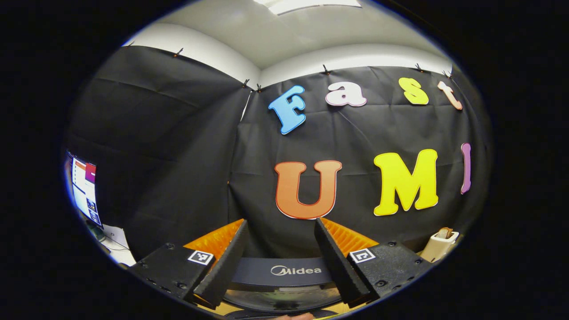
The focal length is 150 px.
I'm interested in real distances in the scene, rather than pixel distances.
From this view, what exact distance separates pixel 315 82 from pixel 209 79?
71.6 centimetres

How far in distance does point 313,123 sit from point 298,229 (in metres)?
0.586

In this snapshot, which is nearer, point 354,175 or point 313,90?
point 354,175

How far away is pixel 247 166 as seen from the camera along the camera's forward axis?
2.495ft

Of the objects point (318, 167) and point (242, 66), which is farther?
point (242, 66)

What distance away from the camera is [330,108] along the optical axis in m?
0.679

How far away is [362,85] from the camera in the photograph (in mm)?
604

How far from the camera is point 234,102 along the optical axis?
0.898 metres

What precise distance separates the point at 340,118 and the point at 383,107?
250mm

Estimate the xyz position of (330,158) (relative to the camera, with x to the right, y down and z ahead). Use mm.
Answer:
(214, -21, 609)

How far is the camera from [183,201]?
22.29 inches

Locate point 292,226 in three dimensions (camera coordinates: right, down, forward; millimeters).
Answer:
(45, 320, 567)

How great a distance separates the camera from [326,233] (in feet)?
0.366

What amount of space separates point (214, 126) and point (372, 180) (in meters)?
0.886

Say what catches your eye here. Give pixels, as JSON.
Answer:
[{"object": "monitor", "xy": [84, 191]}]

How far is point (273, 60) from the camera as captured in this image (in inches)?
53.49

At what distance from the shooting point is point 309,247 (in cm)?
51.1
